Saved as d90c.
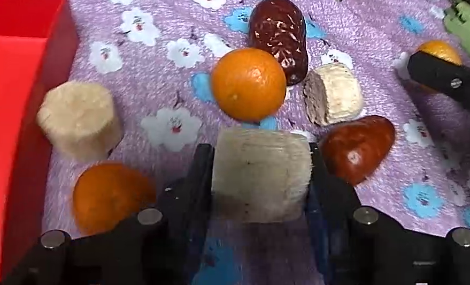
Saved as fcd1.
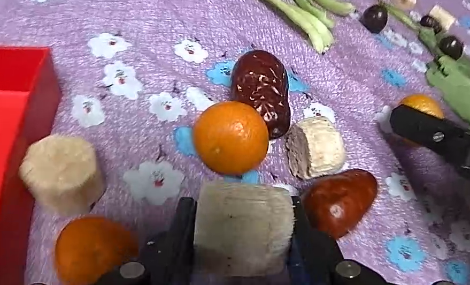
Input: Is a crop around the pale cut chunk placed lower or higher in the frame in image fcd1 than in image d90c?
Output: lower
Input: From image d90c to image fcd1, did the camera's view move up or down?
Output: up
